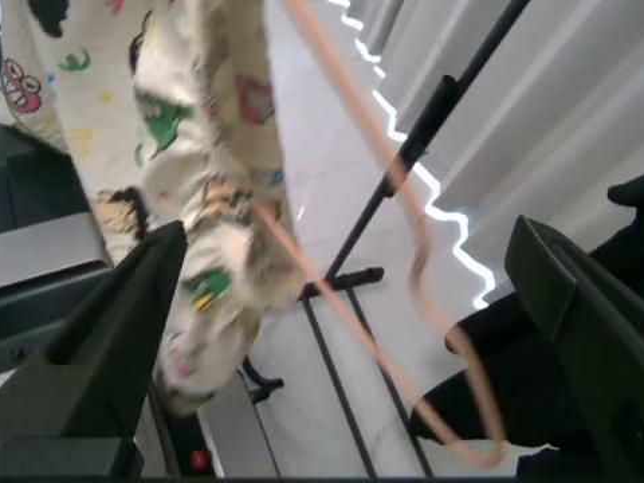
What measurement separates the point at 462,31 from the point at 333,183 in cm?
64.5

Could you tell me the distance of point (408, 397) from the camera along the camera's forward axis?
120.8cm

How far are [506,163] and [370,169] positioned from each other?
454 millimetres

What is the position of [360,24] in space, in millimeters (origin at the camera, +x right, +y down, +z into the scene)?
(172, -976, 1954)

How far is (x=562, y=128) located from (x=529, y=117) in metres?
0.099

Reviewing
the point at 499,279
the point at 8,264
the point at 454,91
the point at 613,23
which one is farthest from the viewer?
the point at 499,279

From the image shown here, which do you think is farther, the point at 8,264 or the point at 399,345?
the point at 399,345

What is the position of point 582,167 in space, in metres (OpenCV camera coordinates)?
(0.690, -0.197, 1.151)

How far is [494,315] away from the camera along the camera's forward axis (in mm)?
779

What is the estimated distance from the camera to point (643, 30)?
3.238 ft

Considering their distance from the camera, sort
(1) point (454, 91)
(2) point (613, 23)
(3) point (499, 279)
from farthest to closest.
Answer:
(3) point (499, 279) → (2) point (613, 23) → (1) point (454, 91)

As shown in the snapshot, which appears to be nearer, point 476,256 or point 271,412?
point 271,412

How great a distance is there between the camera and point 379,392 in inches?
47.35

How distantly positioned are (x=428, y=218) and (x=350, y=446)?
789 mm

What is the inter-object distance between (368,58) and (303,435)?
5.025 ft

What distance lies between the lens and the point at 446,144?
1.595m

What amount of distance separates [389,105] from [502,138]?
573 millimetres

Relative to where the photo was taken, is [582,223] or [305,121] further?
[305,121]

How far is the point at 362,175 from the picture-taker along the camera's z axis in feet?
5.151

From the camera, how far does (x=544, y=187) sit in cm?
126.0

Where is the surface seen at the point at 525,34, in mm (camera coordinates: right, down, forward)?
(574, -585, 1226)

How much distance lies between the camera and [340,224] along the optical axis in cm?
145.0

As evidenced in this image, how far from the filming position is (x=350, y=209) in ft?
4.883
